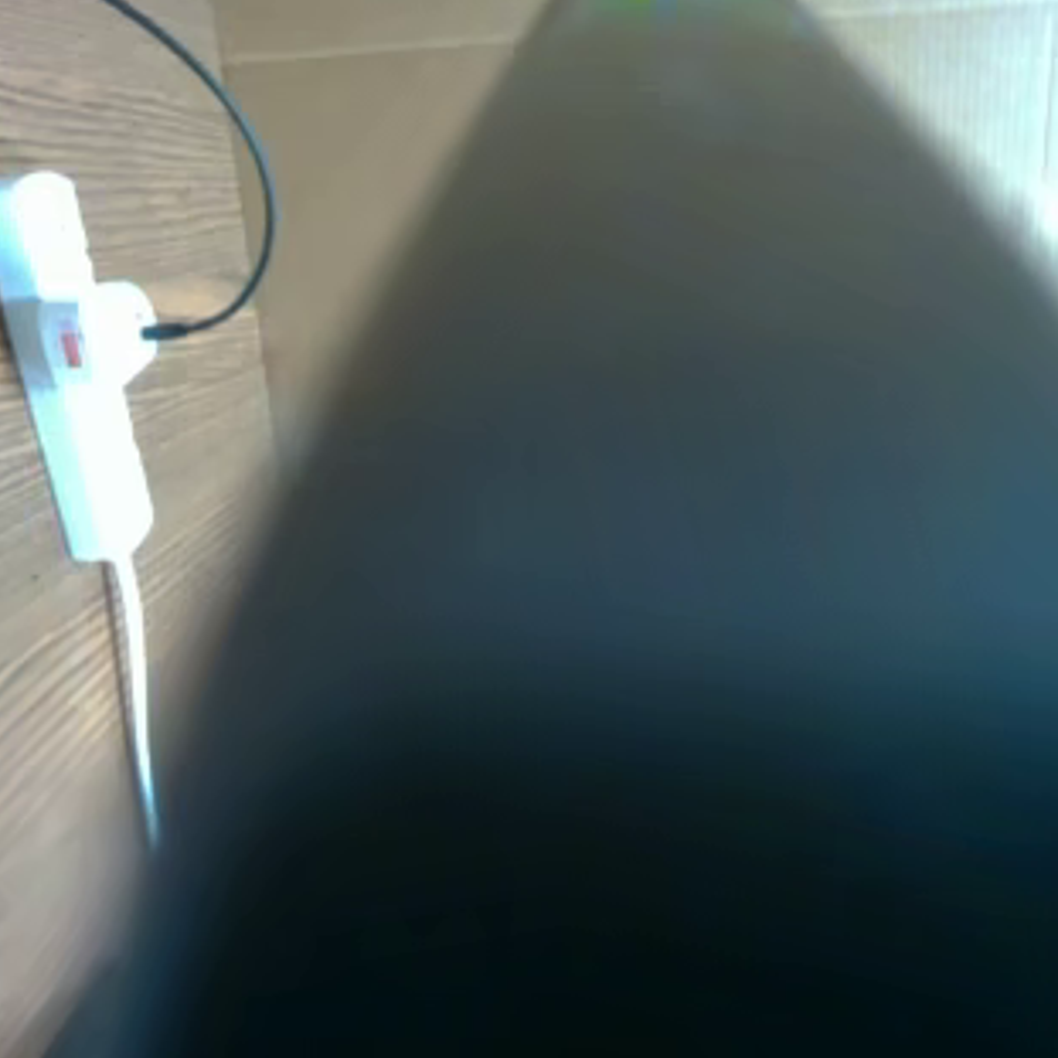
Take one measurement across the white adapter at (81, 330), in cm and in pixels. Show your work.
Physical span ≈ 20.4 cm
Endpoints: (38, 174), (140, 538)
Span in pixels = √((140 - 38)² + (538 - 174)²) = 378 px
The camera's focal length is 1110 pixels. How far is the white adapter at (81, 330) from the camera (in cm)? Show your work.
Distance = focal length × physical span / span in pixels = 1110 × 20.4 / 378 = 59.9 cm
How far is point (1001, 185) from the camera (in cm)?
84.9
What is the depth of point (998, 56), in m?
0.82
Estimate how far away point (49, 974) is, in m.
0.58
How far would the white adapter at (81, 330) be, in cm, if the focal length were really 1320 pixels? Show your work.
Distance = focal length × physical span / span in pixels = 1320 × 20.4 / 378 = 71.2 cm
